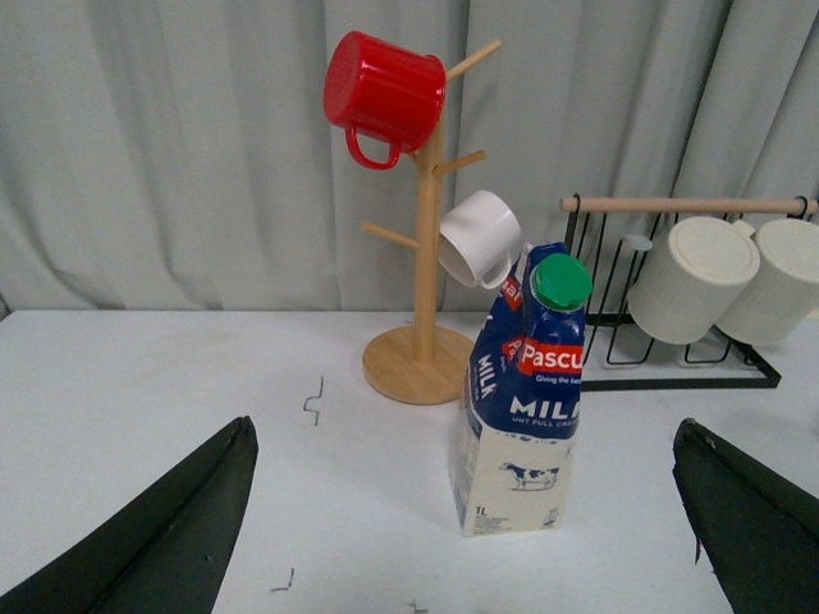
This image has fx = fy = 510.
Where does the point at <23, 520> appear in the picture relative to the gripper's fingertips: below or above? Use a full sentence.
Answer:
The point at <23, 520> appears below the gripper's fingertips in the picture.
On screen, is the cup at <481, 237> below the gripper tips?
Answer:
No.
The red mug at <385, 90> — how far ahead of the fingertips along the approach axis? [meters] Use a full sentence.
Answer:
The approach-axis offset between the TCP and the red mug at <385, 90> is 0.303 meters.
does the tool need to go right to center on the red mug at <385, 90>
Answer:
no
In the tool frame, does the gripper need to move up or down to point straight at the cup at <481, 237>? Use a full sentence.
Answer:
In the gripper's frame, pointing straight at the cup at <481, 237> requires the gripper to move down.
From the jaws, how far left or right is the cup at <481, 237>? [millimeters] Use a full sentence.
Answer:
To be in line with the cup at <481, 237>, the fingertips should slide 57 millimeters right.
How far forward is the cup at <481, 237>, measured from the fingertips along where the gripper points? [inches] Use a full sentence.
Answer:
The axial distance from the jaws to the cup at <481, 237> is 14.1 inches.
